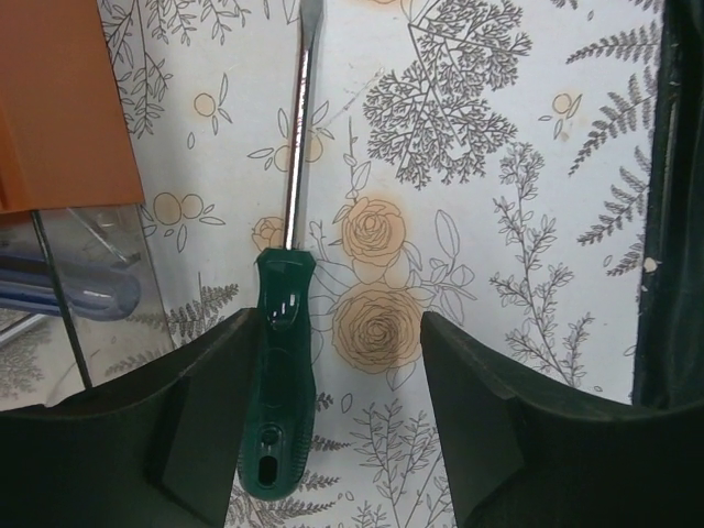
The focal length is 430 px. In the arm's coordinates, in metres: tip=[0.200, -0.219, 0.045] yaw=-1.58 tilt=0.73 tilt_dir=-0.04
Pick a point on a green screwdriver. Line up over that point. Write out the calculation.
Green screwdriver: pixel (277, 435)
Where the gripper would land: (338, 300)
Offset right in the picture: about -0.023 m
Offset up in the picture: about -0.044 m
Picture right, in the arm's axes = (cos(yaw), sin(yaw)) = (cos(-1.58), sin(-1.58)) = (-0.009, -1.000)
Picture up, in the arm's axes = (-sin(yaw), cos(yaw)) = (1.000, -0.009)
Move = offset right * picture right + offset up * picture up = -0.023 * (-0.009, -1.000) + (-0.044) * (1.000, -0.009) = (-0.044, 0.023) m
Target = tip + move = (0.200, -0.219) + (-0.044, 0.023) = (0.156, -0.196) m
Length of the move = sqrt((-0.044)^2 + 0.023^2) = 0.050 m
Lined up before moving (within 0.02 m)? 0.050 >= 0.02, so no
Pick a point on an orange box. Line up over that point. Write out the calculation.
Orange box: pixel (67, 156)
Where the gripper would land: (338, 300)
Offset right in the picture: about -0.077 m
Offset up in the picture: about 0.052 m
Picture right, in the arm's axes = (cos(yaw), sin(yaw)) = (cos(-1.58), sin(-1.58)) = (-0.009, -1.000)
Picture up, in the arm's axes = (-sin(yaw), cos(yaw)) = (1.000, -0.009)
Move = offset right * picture right + offset up * picture up = -0.077 * (-0.009, -1.000) + 0.052 * (1.000, -0.009) = (0.053, 0.077) m
Target = tip + move = (0.200, -0.219) + (0.053, 0.077) = (0.253, -0.142) m
Length of the move = sqrt(0.053^2 + 0.077^2) = 0.093 m
Lined up before moving (within 0.02 m)? 0.093 >= 0.02, so no
